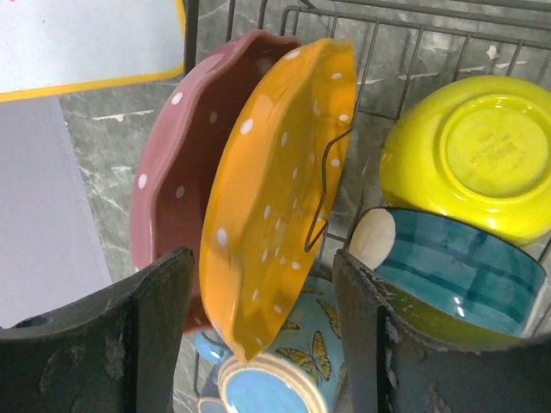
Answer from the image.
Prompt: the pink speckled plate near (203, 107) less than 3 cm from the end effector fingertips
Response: Nope.

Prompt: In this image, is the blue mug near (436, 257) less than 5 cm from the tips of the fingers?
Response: Nope.

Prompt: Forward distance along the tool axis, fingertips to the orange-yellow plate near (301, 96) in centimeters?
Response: About 5.8 cm.

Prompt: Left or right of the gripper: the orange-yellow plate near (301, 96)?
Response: Right.

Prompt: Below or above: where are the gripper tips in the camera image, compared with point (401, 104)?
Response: Below.

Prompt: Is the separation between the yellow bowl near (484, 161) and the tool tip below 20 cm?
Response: Yep.

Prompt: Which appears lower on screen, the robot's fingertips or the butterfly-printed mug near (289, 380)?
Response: The butterfly-printed mug near (289, 380).

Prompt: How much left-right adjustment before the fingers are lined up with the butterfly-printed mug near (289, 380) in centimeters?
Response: Right by 1.4 cm.

